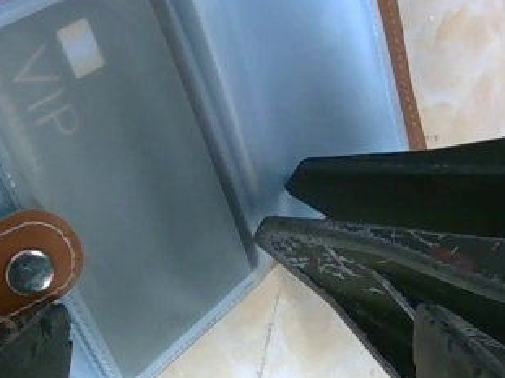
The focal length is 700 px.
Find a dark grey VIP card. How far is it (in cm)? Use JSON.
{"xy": [73, 73], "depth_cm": 16.0}
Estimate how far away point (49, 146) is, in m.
0.158
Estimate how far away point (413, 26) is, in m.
0.239
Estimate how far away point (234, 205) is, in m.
0.197
